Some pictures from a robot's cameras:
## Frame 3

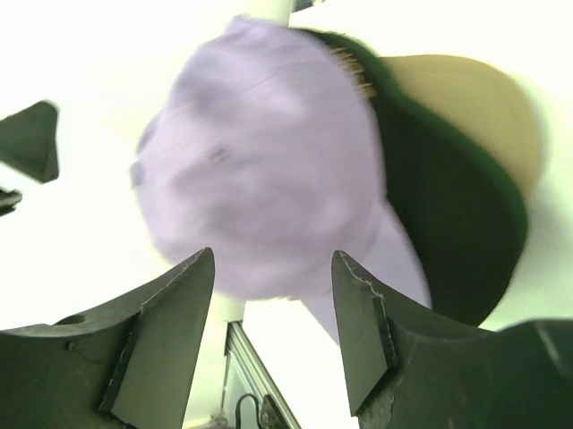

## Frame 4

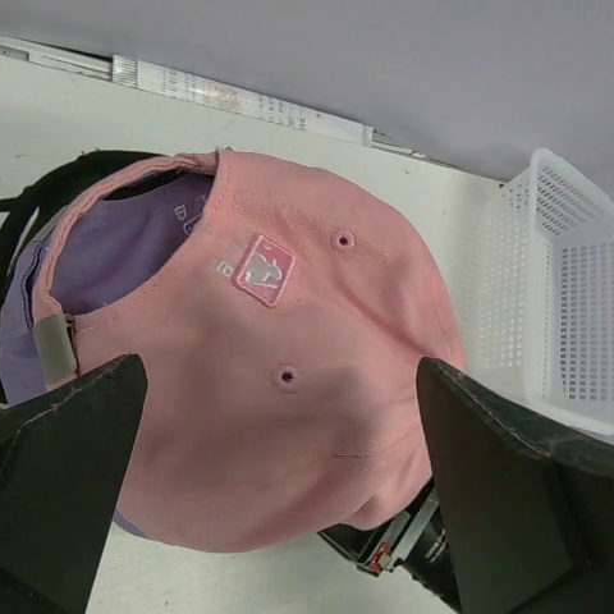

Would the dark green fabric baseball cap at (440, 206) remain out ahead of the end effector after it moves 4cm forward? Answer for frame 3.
yes
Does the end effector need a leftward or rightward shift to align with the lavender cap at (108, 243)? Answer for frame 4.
left
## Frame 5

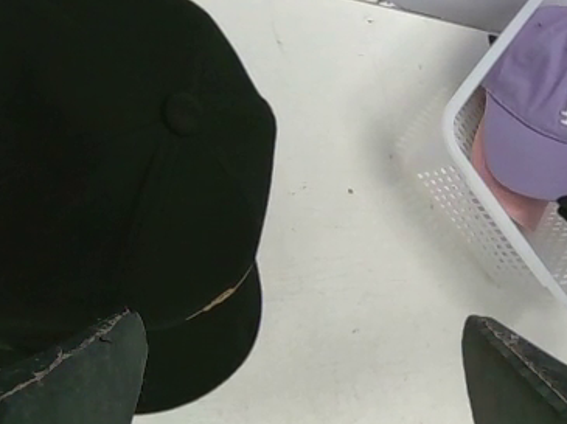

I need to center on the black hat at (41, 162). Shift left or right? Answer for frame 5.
Left, as far as I can tell.
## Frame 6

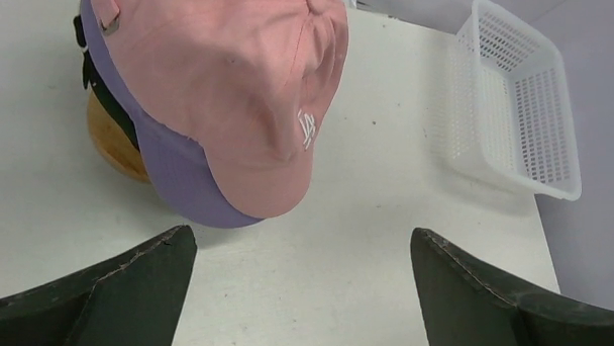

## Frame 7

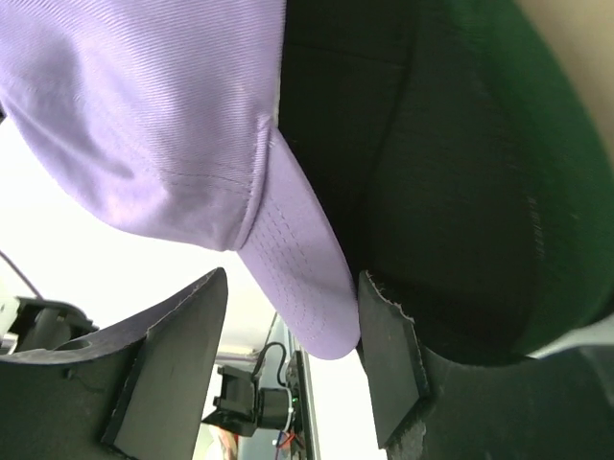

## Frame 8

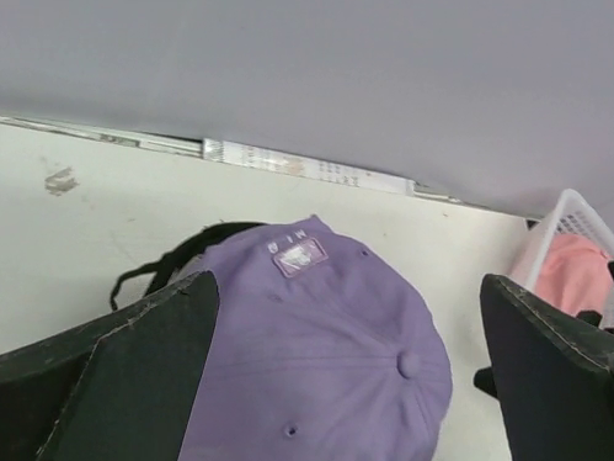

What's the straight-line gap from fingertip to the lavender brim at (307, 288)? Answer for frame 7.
Around 0.9cm to the lavender brim at (307, 288).
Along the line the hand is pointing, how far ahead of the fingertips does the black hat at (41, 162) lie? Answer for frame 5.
Something like 8.2cm.
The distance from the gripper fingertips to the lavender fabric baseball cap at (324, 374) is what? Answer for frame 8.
I estimate 10.1cm.
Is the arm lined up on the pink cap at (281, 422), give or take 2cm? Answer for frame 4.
no
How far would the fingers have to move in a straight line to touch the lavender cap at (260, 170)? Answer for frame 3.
The gap is 5.6cm.
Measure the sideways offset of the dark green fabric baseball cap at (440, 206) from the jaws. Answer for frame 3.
That's 10.1cm right.
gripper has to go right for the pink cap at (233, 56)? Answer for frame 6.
no
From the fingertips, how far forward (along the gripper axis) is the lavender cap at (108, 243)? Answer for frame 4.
Something like 5.8cm.
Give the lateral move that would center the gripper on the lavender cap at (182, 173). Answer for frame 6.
11.0cm left or so.
